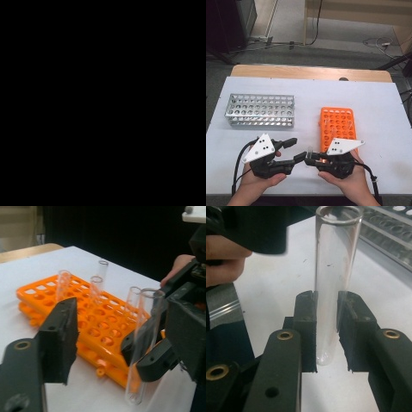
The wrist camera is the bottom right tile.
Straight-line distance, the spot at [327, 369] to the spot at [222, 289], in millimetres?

Roughly 1324 millimetres.

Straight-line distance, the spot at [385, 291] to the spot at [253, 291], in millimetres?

Roughly 205 millimetres.

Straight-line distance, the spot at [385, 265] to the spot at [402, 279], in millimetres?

Roughly 37 millimetres.

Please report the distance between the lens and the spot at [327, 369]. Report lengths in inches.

Roughly 7.9 inches.

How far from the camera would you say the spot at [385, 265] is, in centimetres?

Roughly 28.6 centimetres.

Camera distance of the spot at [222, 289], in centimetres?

Roughly 134.5 centimetres.

